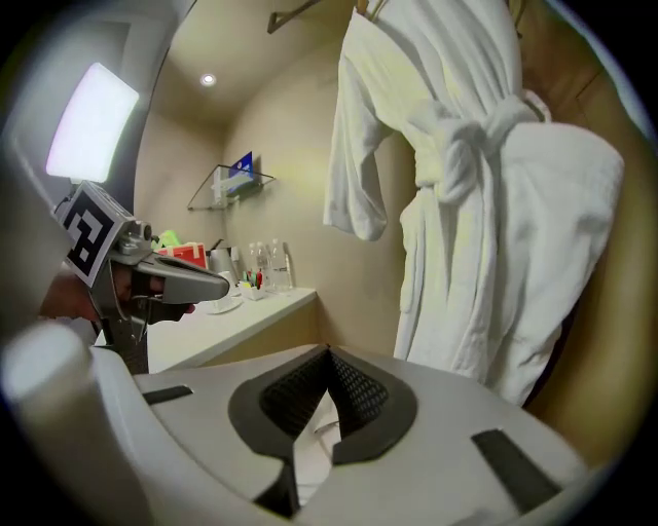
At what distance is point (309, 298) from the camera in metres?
0.593

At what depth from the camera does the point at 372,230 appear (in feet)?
1.017

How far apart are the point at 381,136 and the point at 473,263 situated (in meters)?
0.298

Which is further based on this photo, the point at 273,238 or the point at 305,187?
the point at 273,238

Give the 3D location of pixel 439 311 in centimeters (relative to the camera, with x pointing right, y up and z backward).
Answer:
(12.3, -5.1, -14.9)

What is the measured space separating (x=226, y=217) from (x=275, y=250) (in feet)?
2.000

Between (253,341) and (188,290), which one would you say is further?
(253,341)

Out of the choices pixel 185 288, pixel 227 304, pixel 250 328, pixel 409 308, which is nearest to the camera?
pixel 185 288

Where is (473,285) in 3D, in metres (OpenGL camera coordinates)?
(0.127, -0.017, -0.107)

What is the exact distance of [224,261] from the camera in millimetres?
759

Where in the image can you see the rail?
(285, 21)

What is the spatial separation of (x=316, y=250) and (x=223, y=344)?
0.424 meters

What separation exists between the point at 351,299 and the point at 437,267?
0.412 m

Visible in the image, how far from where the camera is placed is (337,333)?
60.5 centimetres

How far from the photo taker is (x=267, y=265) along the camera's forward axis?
2.185ft

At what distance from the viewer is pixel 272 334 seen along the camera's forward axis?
0.440 meters

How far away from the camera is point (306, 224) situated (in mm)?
581

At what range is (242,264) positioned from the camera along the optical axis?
90.2cm
